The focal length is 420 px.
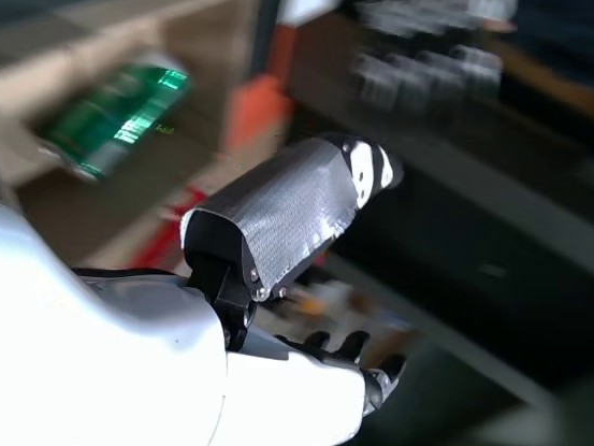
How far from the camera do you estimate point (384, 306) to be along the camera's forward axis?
3114 millimetres

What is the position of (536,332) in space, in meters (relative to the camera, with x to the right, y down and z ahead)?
(1.579, 0.723, 2.692)

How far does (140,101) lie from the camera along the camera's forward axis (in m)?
0.355

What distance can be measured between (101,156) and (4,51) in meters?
0.129

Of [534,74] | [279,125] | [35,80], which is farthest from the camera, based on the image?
[279,125]

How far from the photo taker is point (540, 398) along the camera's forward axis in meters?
3.018

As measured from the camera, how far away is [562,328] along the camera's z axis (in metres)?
2.554

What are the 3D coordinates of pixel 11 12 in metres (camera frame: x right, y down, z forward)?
(-0.188, -0.139, 0.284)

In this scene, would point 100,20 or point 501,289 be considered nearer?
point 100,20

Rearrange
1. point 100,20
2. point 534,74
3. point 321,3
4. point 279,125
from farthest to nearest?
1. point 279,125
2. point 534,74
3. point 321,3
4. point 100,20

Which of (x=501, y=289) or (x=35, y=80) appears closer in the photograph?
(x=35, y=80)

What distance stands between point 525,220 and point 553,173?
0.945 feet

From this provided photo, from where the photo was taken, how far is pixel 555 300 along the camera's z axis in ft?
8.059

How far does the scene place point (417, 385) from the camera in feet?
12.451

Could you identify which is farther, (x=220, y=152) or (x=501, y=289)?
(x=501, y=289)

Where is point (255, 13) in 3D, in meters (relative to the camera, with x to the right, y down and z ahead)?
(-0.054, -0.270, 0.545)

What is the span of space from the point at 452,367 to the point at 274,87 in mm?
2577

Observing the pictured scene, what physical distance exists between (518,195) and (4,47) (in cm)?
229.1

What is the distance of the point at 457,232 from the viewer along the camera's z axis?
252.5 cm

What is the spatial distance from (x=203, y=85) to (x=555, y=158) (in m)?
2.314

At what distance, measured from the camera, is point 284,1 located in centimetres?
58.8

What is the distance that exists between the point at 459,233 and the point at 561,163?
2.185 ft

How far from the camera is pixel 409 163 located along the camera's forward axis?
2.367 m
